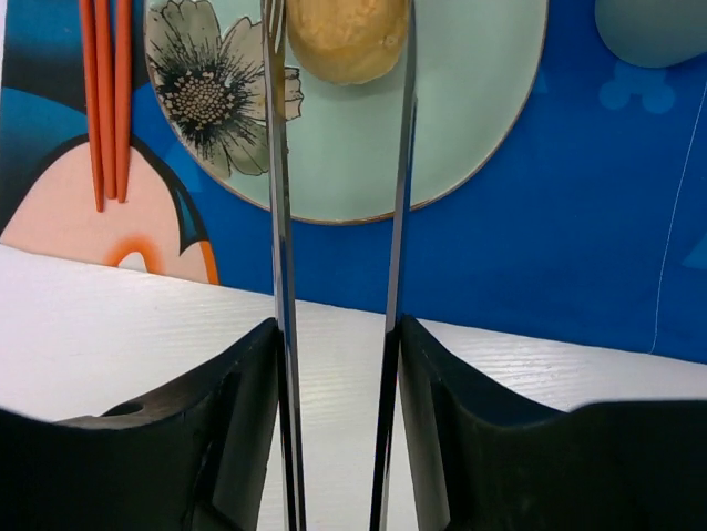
1. Between the bread at x=345, y=39 and the plate at x=464, y=111, which is further from where the shot was taken?
the plate
2. In this image, is the spot at pixel x=152, y=141 over 10 centimetres away from the camera? Return a boolean.
true
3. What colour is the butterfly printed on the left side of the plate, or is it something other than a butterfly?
flower
4. the spot at pixel x=450, y=198 further than 30 centimetres from cam
Return a boolean.
false
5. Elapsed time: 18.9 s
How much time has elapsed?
The elapsed time is 18.9 seconds.
6. At what distance from the camera does the spot at pixel x=528, y=420 appear in centimeters?
approximately 6.4 centimetres
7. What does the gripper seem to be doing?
handling food with tongs
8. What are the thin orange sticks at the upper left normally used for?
picking up food
